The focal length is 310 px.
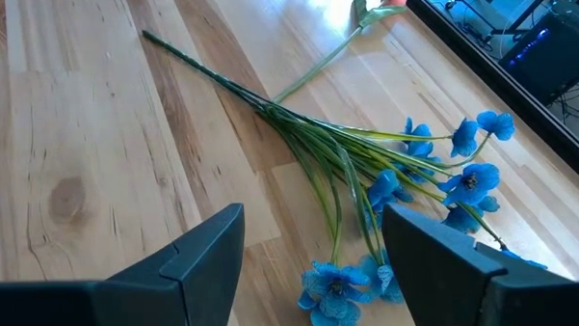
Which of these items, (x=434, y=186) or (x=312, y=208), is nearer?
(x=312, y=208)

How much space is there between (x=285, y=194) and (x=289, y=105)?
9.1 centimetres

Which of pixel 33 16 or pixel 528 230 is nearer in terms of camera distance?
pixel 33 16

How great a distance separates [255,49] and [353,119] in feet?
0.384

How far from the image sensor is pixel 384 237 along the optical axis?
10.3cm

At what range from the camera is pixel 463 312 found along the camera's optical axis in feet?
0.212

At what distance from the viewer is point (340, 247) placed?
0.208 meters

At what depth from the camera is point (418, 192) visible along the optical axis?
260mm

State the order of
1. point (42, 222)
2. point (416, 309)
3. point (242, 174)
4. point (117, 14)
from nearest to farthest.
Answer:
1. point (416, 309)
2. point (42, 222)
3. point (242, 174)
4. point (117, 14)

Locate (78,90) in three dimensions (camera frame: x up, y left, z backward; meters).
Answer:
(0.051, 0.147, -0.216)

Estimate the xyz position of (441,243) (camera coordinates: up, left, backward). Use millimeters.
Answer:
(-19, -36, -73)

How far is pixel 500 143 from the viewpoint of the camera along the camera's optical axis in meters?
0.346

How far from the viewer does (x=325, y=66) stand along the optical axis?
1.075ft

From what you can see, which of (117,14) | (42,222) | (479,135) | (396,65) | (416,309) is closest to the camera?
(416,309)

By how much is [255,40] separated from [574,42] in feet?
9.767

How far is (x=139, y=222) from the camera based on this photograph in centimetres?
17.7

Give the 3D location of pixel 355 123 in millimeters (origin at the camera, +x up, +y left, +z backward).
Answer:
(36, -61, -288)

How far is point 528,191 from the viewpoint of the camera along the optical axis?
1.015 feet

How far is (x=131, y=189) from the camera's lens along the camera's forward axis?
18.7cm

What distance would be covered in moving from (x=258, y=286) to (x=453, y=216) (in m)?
0.151

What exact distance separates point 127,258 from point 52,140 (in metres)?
0.091

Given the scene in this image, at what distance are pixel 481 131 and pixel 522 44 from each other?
117.15 inches

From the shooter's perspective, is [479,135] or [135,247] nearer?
[135,247]
